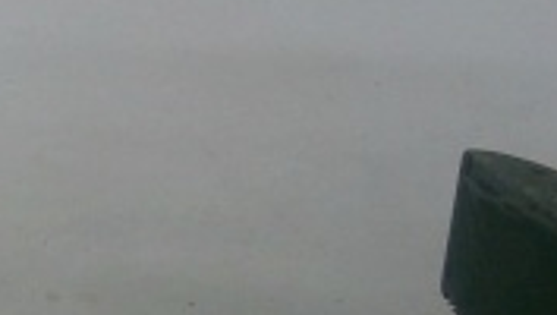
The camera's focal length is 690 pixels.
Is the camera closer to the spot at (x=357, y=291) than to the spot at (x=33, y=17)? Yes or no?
yes
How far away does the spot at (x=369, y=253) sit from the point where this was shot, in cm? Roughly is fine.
14 cm
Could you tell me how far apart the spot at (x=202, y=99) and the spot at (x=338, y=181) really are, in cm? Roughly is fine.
4 cm
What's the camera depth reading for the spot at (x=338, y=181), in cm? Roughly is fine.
15 cm
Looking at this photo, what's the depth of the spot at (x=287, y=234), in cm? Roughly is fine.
14 cm
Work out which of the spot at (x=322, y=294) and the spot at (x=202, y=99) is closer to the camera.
the spot at (x=322, y=294)
